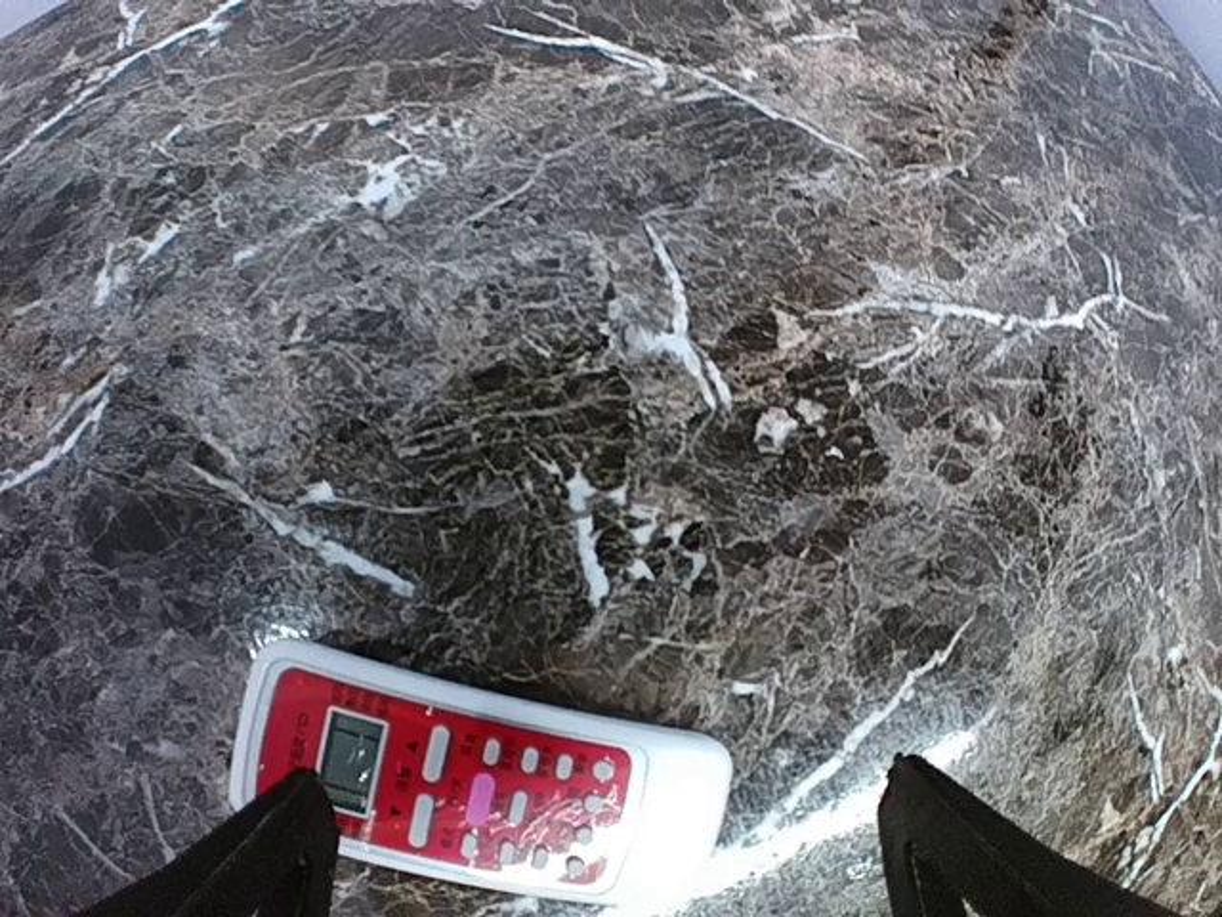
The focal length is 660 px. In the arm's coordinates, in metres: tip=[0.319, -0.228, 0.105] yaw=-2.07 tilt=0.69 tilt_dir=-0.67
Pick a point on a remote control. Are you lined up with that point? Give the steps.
Remote control: at (455, 782)
Where the gripper would land if lowered vertically: (573, 740)
Error right in the picture ≈ -0.030 m
Error up in the picture ≈ -0.011 m
Picture right, in the arm's axes = (cos(yaw), sin(yaw)) = (cos(-2.07), sin(-2.07)) = (-0.479, -0.878)
Picture up, in the arm's axes = (-sin(yaw), cos(yaw)) = (0.878, -0.479)
Move = error right · picture right + error up · picture up = -0.030 · (-0.479, -0.878) + (-0.011) · (0.878, -0.479) = (0.005, 0.032) m
New position = tip + move = (0.319, -0.228) + (0.005, 0.032) = (0.324, -0.196) m
Length of the move = √(0.005² + 0.032²) = 0.032 m
Lined up (within 0.02 m)? 0.032 ≥ 0.02, so no
